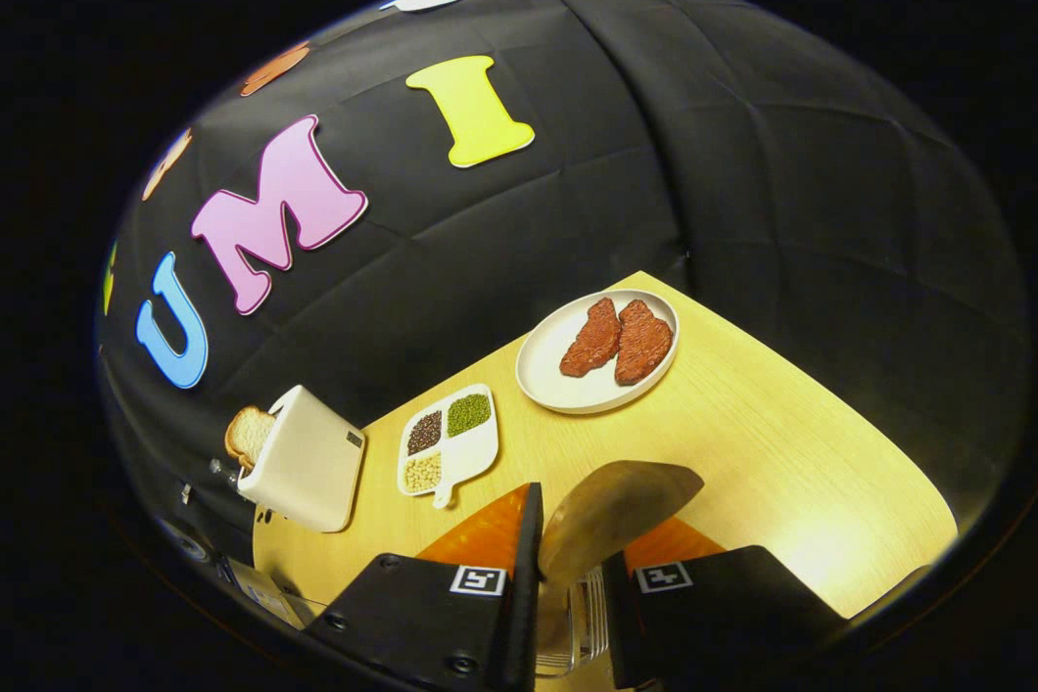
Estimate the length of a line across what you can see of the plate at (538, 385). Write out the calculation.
Physical size ≈ 19.4 cm
Opposite edges: (517, 379), (679, 325)
Apparent size = sqrt((679 - 517)^2 + (379 - 325)^2) = 171 px
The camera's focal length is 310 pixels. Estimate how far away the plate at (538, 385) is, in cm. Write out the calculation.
Distance from the camera = focal length * physical size / apparent size = 310 * 19.4 / 171 = 35.2 cm
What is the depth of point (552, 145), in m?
0.47
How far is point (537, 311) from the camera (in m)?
0.61
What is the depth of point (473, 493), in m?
0.28
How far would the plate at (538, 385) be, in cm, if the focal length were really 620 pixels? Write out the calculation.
Distance from the camera = focal length * physical size / apparent size = 620 * 19.4 / 171 = 70.3 cm
